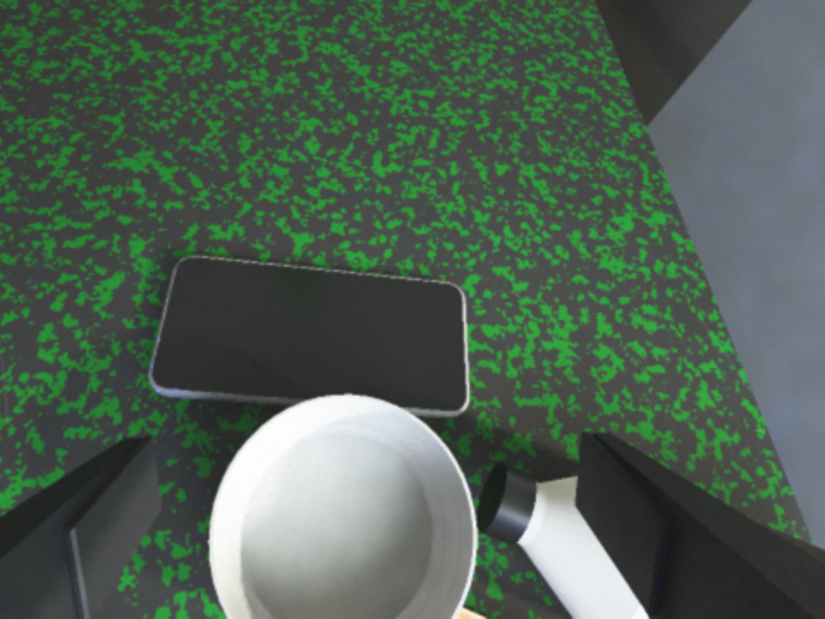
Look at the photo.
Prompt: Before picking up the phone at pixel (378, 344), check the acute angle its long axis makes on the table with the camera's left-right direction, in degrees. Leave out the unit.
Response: 0

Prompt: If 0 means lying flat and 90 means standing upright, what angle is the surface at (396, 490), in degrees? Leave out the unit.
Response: 0

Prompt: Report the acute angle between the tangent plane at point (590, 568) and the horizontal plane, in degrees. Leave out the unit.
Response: 47

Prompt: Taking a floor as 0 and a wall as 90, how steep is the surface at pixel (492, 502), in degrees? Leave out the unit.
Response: 89

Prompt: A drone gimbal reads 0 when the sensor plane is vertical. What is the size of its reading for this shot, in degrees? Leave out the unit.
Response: 62

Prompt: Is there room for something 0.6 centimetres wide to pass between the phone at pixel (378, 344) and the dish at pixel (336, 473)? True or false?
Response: true

